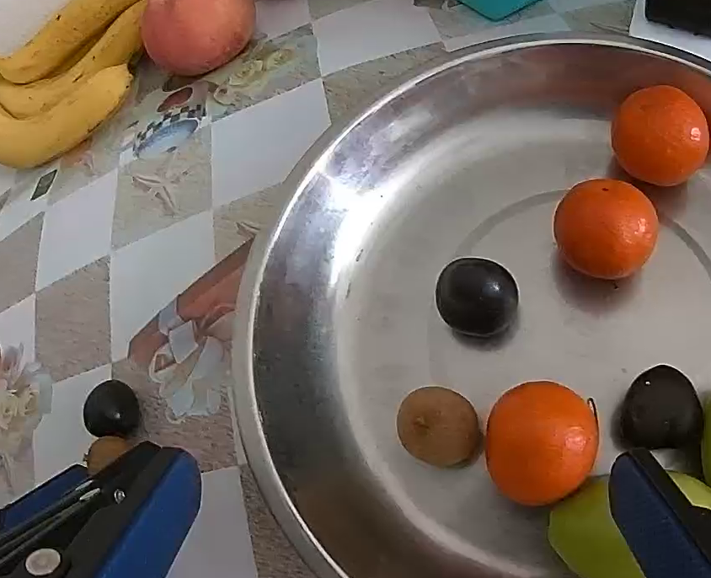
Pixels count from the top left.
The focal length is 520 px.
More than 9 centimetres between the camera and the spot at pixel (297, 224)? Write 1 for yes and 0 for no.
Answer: 1
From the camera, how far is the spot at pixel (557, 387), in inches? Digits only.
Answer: 5.5
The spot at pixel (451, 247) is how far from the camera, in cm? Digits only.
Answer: 19.8
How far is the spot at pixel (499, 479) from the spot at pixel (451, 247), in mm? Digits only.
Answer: 93
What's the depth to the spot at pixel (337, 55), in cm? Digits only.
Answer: 26.5
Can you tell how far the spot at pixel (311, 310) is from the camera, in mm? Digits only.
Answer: 192
